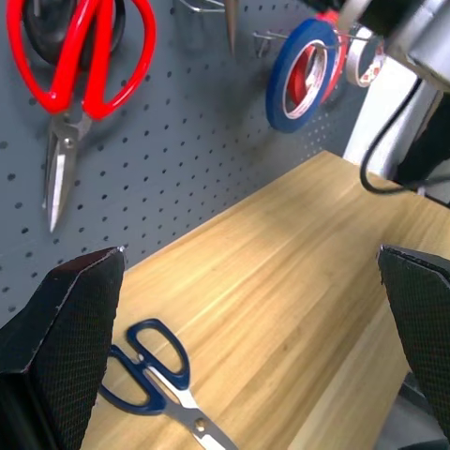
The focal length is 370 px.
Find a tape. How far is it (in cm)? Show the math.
Location: (313, 33)
Edges: (282, 131), (318, 21)
Apparent size = √((318 − 282)² + (131 − 21)²) = 116 px
Real size ≈ 11.5 cm
Distance = focal length × real size / apparent size = 370 × 11.5 / 116 = 36.7 cm
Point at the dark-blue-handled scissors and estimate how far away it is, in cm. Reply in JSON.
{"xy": [186, 412], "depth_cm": 28.9}
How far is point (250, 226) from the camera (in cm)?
48.5
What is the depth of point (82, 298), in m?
0.075
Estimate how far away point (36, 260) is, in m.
0.297
